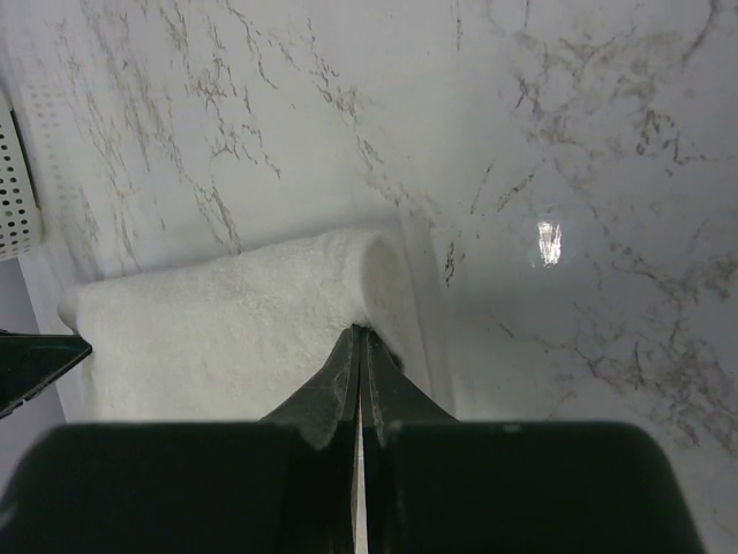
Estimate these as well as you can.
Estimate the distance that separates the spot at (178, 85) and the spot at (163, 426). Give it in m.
Approx. 0.229 metres.
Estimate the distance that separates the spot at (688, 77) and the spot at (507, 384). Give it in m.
Approx. 0.084 metres.
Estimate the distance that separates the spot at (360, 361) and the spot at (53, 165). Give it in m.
Approx. 0.439 metres.
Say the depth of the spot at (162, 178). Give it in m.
Approx. 0.259 metres.
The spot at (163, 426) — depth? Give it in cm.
Approx. 3.4 centimetres.
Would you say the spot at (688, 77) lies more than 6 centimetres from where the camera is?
Yes.
